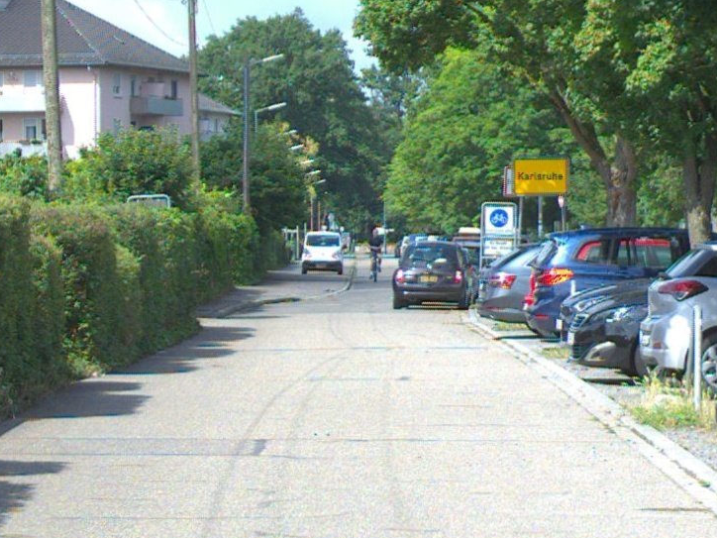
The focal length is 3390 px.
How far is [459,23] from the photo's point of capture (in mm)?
54455

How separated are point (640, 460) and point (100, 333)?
13.6m

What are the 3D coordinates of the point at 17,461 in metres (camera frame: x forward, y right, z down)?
(21.60, -2.17, 1.21)

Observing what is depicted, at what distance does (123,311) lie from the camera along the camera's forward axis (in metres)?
35.4

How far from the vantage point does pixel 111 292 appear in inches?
1381

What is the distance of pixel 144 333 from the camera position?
3703cm

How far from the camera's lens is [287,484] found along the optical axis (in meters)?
19.9

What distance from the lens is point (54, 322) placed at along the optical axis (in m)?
28.3

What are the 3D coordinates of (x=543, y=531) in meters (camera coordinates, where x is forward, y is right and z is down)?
(17.20, 0.94, 1.32)

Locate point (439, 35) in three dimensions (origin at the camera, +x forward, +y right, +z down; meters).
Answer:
(55.11, 1.30, -3.76)

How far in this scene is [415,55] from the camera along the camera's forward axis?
56.9 metres

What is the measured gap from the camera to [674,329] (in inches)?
1237

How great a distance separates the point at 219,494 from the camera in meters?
19.2
